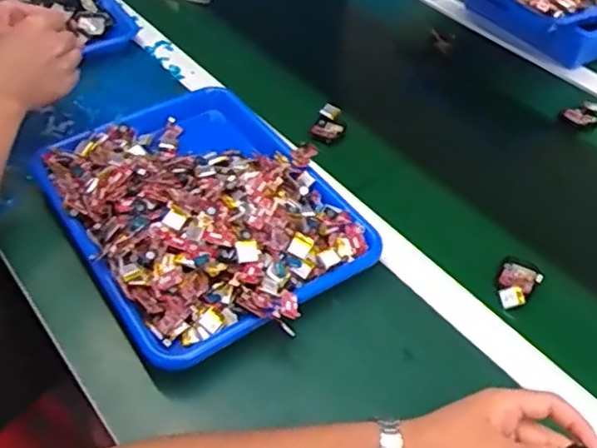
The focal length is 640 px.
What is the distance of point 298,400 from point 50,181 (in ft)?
1.102

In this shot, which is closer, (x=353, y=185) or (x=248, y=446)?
(x=248, y=446)

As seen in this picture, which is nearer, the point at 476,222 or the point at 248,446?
the point at 248,446

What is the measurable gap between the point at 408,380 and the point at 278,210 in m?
0.195

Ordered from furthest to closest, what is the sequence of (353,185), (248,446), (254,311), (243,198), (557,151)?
1. (557,151)
2. (353,185)
3. (243,198)
4. (254,311)
5. (248,446)

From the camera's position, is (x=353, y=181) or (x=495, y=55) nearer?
(x=353, y=181)

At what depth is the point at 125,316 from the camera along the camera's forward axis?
55.0 centimetres

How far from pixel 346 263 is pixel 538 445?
8.78 inches

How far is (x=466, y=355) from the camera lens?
0.575 m

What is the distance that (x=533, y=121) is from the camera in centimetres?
79.0

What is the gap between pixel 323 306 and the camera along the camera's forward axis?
0.587 m

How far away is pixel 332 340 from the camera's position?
0.582 meters

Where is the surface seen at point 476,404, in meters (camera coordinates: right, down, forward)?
(0.129, 0.131, 0.465)

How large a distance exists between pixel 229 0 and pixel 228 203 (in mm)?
1423

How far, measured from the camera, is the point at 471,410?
46.2 centimetres

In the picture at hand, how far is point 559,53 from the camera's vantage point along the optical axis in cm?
84.7

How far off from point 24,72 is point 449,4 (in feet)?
2.166

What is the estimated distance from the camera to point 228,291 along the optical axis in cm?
57.7

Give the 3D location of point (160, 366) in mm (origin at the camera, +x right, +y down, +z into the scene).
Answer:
(-114, 118, 531)

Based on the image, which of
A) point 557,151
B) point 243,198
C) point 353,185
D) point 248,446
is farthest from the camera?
point 557,151

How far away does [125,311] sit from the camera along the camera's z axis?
553mm

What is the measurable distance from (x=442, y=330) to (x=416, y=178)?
0.222 m

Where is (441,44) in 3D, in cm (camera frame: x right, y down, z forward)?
(20.7, -26.0, 92.8)
